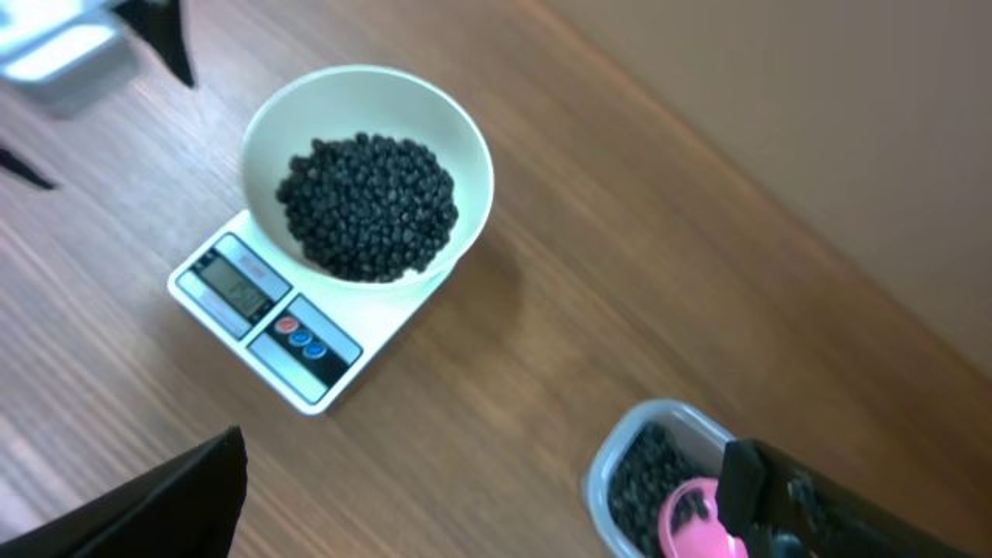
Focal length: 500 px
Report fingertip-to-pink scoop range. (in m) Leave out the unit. 0.369
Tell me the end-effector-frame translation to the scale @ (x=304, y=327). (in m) left by 0.141, down by 0.118, forward by 0.252
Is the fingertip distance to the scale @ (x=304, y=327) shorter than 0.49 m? Yes
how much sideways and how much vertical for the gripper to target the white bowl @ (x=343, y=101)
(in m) left by 0.113, up by 0.035
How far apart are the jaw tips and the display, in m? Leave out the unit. 0.345
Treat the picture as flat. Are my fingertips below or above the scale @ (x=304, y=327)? Below
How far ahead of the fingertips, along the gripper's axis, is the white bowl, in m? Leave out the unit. 0.325
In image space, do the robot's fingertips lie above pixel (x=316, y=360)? No
